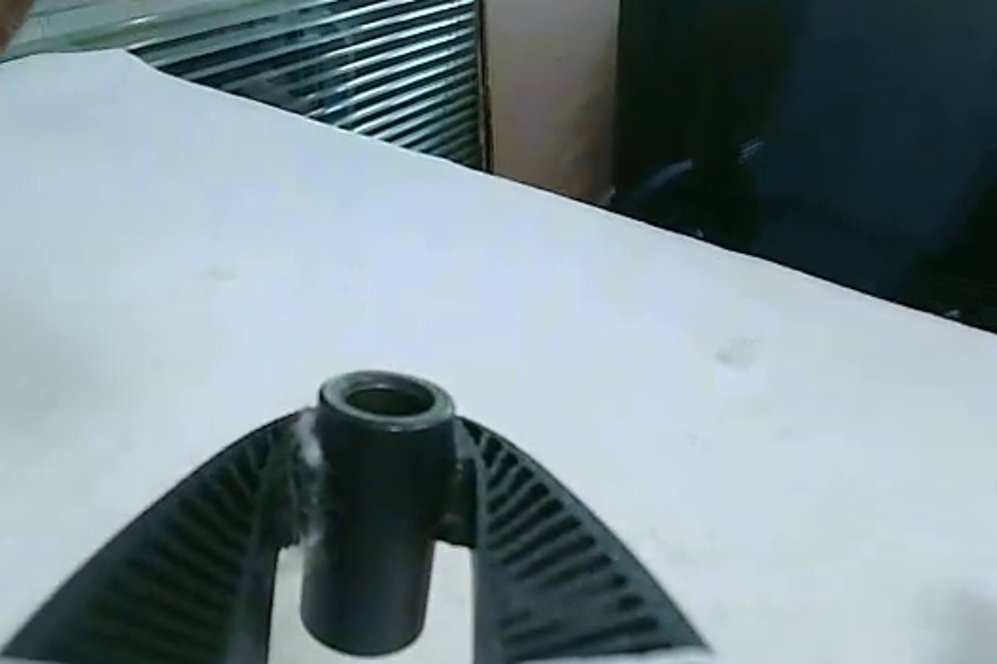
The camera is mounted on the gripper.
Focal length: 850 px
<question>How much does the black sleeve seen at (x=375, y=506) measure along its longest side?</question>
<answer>That's around 1.6 inches.</answer>
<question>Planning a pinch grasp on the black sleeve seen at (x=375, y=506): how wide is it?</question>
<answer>0.8 inches or so.</answer>
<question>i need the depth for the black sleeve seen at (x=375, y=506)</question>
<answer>About 4.6 inches from the camera.</answer>
